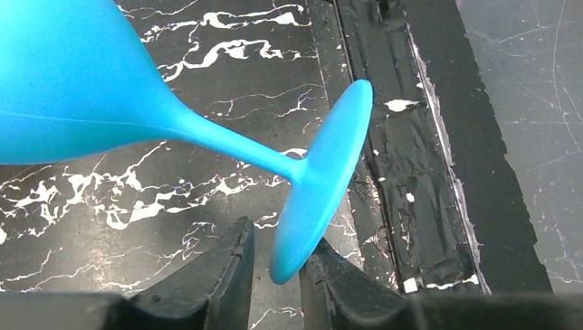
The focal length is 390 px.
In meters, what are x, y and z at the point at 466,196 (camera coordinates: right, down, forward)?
(0.152, 0.028, 0.342)

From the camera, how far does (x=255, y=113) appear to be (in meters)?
0.374

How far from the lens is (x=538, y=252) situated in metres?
0.327

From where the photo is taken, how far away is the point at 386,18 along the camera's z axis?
408 millimetres

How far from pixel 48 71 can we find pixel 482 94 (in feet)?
1.209

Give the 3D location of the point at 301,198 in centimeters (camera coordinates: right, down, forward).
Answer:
(0.3, 1.0, 12.0)

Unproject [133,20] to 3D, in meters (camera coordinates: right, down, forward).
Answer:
(-0.167, -0.152, 0.411)

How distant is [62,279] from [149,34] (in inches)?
9.92

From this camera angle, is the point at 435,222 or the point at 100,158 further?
the point at 100,158

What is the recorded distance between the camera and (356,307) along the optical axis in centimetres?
6.7

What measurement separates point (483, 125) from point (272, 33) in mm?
222

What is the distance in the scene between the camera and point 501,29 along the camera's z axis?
399mm

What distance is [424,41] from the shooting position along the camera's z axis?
0.394 meters

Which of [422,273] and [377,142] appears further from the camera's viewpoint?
[377,142]

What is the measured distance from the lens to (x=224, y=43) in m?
0.399

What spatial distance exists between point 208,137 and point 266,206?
0.722ft

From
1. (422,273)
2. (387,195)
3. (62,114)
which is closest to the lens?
(62,114)

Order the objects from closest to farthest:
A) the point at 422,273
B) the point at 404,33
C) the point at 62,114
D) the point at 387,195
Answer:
1. the point at 62,114
2. the point at 422,273
3. the point at 387,195
4. the point at 404,33

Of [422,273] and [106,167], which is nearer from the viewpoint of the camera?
[422,273]

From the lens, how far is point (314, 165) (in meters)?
0.123

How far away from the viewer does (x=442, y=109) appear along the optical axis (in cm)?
36.9

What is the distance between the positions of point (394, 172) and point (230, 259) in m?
0.279

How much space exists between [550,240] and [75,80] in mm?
367
